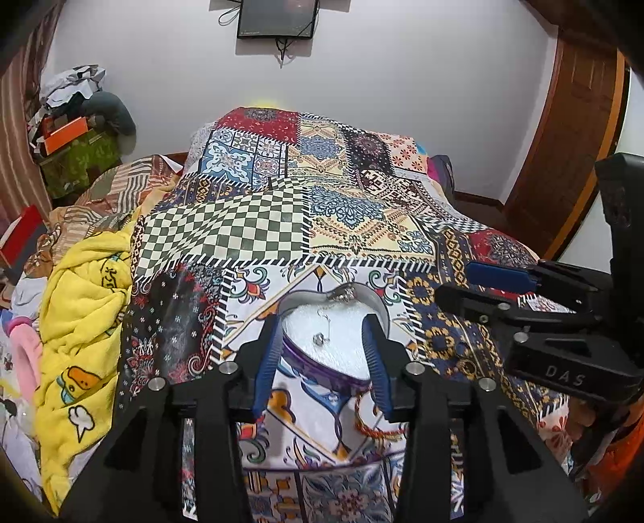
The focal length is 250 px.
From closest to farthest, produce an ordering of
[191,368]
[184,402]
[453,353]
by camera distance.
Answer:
[184,402] < [191,368] < [453,353]

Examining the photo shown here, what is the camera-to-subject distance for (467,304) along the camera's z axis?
0.12 m

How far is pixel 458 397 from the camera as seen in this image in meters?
0.06

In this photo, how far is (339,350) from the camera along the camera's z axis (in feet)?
0.62

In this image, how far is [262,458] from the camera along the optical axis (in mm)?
137

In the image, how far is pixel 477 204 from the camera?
1.86m

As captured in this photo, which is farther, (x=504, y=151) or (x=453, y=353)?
(x=504, y=151)

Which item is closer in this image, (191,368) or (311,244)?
(191,368)

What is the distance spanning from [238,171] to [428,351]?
507 mm

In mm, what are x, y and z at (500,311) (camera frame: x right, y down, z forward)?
(86, 25, 95)

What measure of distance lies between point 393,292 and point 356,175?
432 mm

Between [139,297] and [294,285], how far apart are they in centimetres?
19.9

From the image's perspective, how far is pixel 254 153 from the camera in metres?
0.57

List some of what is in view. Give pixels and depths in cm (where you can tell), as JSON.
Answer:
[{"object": "thin chain", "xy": [326, 322]}, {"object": "small stud", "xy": [317, 340], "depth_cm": 19.4}, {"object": "yellow blanket", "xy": [84, 306]}, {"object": "patchwork quilt", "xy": [257, 225], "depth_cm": 28.9}]

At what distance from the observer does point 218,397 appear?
0.201ft

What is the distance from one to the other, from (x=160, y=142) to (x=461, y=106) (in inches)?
78.72

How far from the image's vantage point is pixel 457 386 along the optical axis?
66 mm

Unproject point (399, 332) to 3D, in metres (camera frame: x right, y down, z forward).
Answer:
(0.078, 0.075, 0.237)
